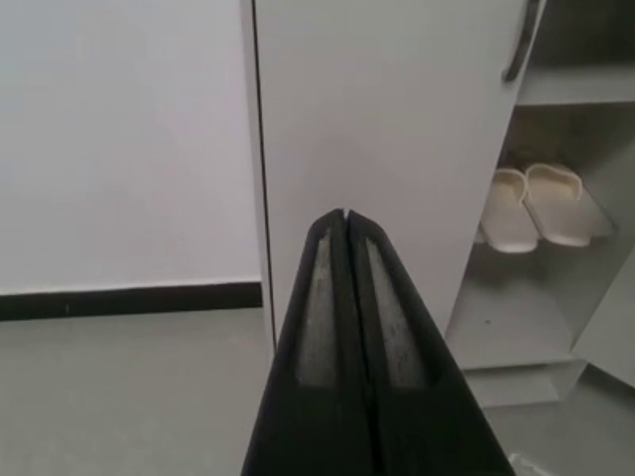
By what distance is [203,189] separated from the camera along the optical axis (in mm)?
851

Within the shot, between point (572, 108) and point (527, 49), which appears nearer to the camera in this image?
point (527, 49)

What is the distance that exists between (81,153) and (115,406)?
432mm

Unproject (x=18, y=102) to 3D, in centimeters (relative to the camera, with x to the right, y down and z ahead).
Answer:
(-41.8, -19.0, 72.0)

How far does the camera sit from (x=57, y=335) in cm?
97.8

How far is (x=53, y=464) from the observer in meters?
0.81

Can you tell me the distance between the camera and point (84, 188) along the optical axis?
82.5 centimetres

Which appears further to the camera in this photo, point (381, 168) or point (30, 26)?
point (30, 26)

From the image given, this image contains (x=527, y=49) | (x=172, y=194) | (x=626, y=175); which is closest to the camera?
(x=527, y=49)

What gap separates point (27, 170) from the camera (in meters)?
0.79

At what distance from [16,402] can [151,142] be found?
0.52 m

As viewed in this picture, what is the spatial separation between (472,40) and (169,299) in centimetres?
74.6

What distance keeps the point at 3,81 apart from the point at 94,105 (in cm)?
11.8

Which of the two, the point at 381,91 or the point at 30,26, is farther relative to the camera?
the point at 30,26

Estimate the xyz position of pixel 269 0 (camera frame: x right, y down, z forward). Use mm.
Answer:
(-37, -180, 400)

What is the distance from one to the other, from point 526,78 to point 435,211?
19.5 cm

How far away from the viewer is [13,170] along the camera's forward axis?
78.9cm

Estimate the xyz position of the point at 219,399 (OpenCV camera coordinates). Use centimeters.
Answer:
(-17.0, 28.0, 89.7)

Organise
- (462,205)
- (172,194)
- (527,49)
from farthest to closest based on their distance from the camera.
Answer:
(172,194) > (462,205) > (527,49)

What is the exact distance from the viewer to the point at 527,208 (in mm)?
745

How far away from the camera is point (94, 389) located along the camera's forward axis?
0.90 meters

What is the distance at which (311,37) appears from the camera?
0.42 metres

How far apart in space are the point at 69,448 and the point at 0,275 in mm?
340
